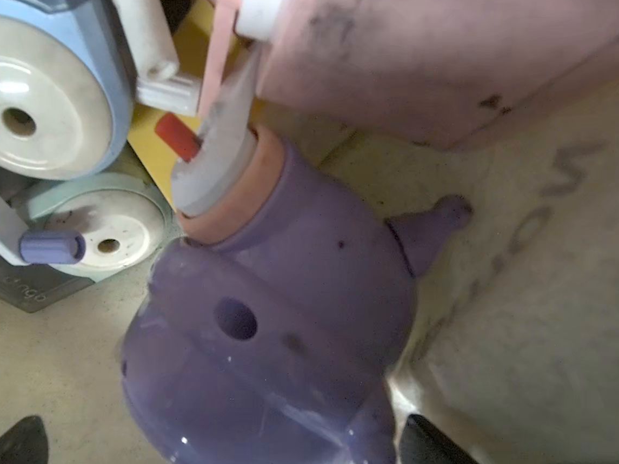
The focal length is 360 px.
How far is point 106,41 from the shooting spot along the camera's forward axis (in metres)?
0.088

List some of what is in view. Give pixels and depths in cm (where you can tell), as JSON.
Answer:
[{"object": "lilac crank knob", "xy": [51, 248], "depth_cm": 11.3}, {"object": "purple sharpener", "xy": [267, 350]}, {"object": "pink sharpener", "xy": [446, 18], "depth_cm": 7.2}, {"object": "mint sharpener", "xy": [104, 221], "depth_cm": 12.9}]

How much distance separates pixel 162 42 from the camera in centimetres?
8.8

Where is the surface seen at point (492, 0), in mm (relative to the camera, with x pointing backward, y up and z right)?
(-70, 36, 29)

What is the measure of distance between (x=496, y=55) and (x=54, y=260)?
0.137m

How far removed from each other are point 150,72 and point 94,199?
0.058m

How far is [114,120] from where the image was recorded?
0.100 metres

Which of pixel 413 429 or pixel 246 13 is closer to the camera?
pixel 246 13

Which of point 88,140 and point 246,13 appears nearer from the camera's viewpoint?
point 246,13

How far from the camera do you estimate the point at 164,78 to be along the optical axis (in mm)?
94

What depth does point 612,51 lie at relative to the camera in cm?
7.9

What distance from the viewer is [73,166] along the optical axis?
10.3 centimetres

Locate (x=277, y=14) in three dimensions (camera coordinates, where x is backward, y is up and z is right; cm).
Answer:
(-7.2, 4.0, -0.7)

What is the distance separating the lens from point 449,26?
0.073 metres

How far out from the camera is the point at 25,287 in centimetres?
13.9
